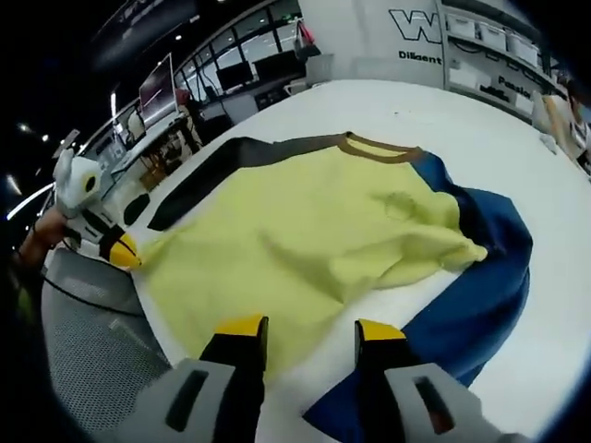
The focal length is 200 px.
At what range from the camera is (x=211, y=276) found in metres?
0.179

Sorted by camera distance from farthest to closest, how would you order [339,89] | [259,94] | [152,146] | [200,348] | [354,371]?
[259,94]
[339,89]
[152,146]
[200,348]
[354,371]

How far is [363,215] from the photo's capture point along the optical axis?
0.186m

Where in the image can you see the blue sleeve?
[471, 295]

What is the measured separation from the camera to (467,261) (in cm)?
12.3

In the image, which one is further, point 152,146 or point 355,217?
point 152,146

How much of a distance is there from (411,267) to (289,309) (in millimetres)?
104

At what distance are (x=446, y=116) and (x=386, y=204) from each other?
0.400 meters

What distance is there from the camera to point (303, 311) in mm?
141

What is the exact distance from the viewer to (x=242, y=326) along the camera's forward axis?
0.090 m

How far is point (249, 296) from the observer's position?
0.157 meters

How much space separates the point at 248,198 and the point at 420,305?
22.2 centimetres

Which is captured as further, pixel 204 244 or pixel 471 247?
pixel 204 244

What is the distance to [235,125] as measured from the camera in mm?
2053

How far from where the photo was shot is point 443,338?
0.096m

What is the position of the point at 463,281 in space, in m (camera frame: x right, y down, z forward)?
(0.128, 0.042, 0.118)

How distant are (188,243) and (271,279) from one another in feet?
0.445

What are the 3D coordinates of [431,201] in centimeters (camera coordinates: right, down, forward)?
(11.8, -2.8, 15.6)
